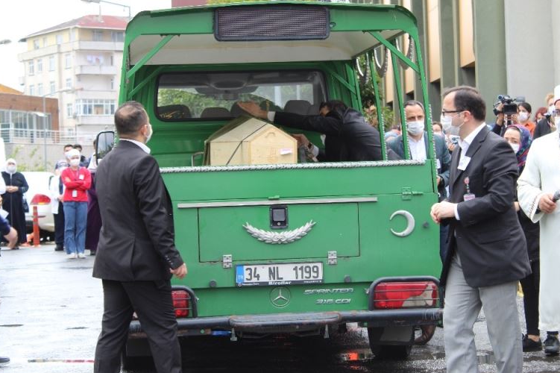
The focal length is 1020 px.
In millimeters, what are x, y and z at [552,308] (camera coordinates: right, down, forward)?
(1755, 786, 6609)

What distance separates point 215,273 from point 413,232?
1.42 meters

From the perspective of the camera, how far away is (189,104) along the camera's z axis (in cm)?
979

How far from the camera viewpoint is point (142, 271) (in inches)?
246

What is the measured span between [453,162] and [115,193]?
209 cm

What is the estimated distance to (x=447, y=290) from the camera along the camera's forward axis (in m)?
6.19

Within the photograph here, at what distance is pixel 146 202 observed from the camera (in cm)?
622

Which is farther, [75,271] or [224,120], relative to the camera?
[75,271]

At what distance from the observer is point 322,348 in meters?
8.95

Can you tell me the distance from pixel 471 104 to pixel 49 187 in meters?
19.1

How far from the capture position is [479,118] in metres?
6.14

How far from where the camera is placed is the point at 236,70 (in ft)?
32.2

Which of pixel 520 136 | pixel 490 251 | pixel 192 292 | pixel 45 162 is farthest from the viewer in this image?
pixel 45 162

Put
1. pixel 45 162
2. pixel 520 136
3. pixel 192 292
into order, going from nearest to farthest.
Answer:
pixel 192 292
pixel 520 136
pixel 45 162

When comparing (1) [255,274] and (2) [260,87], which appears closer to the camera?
(1) [255,274]

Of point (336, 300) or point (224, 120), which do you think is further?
point (224, 120)

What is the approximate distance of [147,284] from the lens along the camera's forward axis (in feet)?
20.7

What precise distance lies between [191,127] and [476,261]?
174 inches

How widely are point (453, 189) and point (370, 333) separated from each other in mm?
2020

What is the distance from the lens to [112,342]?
6444 millimetres

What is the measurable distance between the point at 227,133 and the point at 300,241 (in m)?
1.72

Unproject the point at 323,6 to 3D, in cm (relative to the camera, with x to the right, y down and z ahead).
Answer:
(32, -129, 735)

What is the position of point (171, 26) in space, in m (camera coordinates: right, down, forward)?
(-0.75, -1.11, 7.13)
